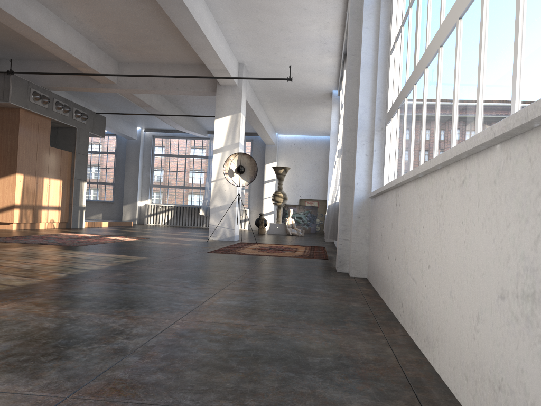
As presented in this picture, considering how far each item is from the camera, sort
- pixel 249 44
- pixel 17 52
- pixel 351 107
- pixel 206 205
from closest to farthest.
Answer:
pixel 351 107 → pixel 249 44 → pixel 17 52 → pixel 206 205

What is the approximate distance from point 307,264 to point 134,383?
177 inches

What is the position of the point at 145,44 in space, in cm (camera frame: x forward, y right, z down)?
(957, -298, -345)

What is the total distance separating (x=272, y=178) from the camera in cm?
1898

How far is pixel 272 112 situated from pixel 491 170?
1421 centimetres

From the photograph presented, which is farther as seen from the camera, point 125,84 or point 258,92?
point 258,92

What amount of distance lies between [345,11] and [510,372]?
741 centimetres

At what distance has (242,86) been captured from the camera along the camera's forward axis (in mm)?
10491

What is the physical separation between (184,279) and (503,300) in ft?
10.6

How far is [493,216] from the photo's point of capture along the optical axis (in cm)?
133

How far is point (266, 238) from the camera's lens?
41.5ft

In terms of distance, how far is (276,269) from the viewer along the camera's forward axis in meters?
5.18

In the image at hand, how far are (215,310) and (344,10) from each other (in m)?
6.25

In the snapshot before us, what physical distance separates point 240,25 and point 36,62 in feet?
18.7

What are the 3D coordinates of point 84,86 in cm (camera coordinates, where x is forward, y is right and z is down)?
(1089, -480, -294)

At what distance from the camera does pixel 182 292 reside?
343cm

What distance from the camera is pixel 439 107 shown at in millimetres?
2534

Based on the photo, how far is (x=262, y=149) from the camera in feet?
63.6

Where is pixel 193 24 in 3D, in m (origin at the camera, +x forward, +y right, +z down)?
(7.16, -1.49, -2.89)

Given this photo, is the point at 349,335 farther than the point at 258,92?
No

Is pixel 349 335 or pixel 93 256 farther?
pixel 93 256

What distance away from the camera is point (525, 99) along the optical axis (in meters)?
1.43

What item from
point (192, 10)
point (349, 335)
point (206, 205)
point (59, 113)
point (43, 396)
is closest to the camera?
point (43, 396)
